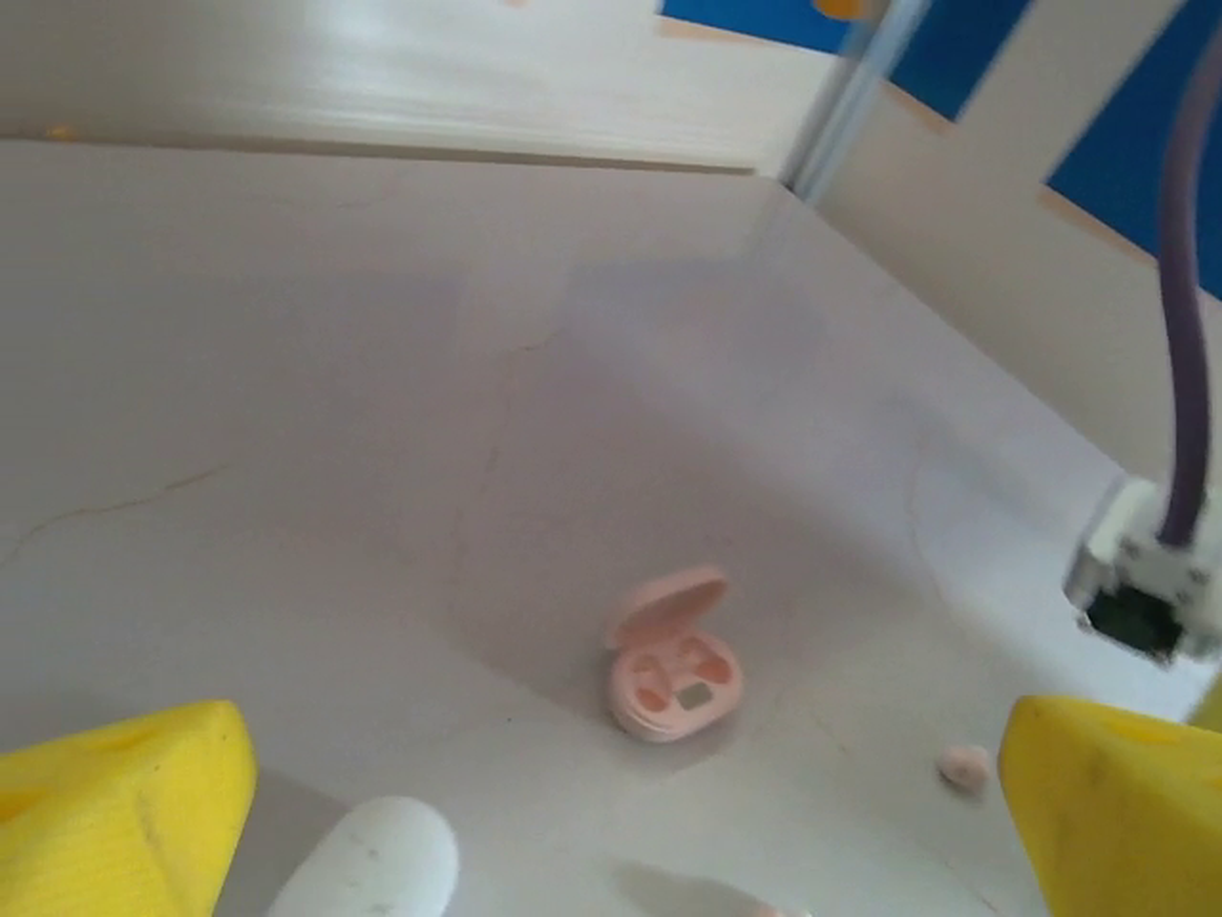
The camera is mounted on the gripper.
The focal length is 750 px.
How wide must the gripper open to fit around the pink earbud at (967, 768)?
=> Approx. 2.6 centimeters
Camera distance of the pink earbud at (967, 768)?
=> Approx. 33.7 centimeters
